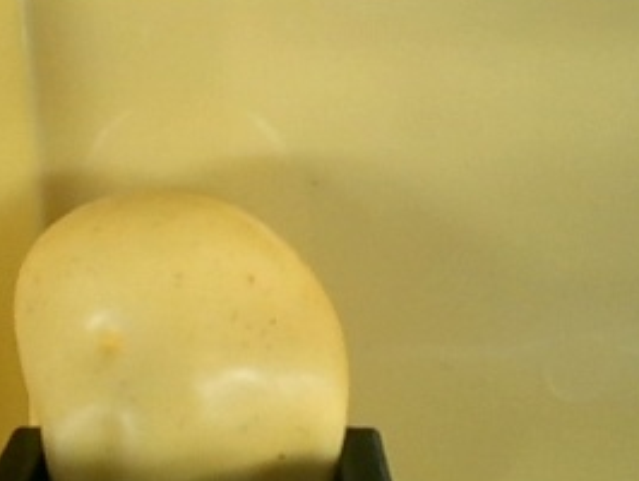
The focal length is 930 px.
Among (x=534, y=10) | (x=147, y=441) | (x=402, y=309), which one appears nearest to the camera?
(x=147, y=441)

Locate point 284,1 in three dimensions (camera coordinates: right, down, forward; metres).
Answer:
(-0.007, -0.046, 0.176)

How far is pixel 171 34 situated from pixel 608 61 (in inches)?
3.39

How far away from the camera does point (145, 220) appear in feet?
0.509

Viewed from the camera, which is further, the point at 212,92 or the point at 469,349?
the point at 469,349

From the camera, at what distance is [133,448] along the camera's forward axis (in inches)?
5.66

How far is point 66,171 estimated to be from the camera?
7.30 inches

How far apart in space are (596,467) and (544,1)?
106 mm

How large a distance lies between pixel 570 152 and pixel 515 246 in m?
0.022

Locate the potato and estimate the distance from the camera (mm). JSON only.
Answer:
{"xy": [183, 373], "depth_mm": 144}

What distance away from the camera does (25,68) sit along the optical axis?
0.177m

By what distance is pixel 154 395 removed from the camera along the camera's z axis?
144 mm

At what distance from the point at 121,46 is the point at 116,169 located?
0.025 m

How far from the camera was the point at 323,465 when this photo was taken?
0.154m

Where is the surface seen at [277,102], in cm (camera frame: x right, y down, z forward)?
(-0.9, -2.8, 18.3)

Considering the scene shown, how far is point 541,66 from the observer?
18.5 cm

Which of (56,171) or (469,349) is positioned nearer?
(56,171)

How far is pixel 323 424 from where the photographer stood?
6.05 inches
